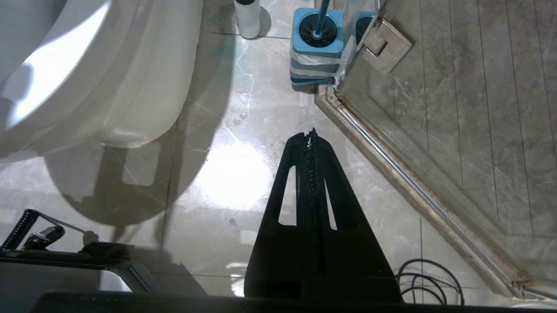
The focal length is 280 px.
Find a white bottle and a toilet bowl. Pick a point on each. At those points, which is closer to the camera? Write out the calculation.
White bottle: at (248, 18), depth ~ 65.2 cm
Toilet bowl: at (109, 87), depth ~ 34.2 cm
Comparison: 34.2 < 65.2
Answer: toilet bowl
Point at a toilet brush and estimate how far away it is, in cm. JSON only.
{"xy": [320, 23], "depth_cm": 54.5}
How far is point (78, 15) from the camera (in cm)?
24.6
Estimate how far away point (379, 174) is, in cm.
66.8
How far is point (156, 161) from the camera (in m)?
0.66
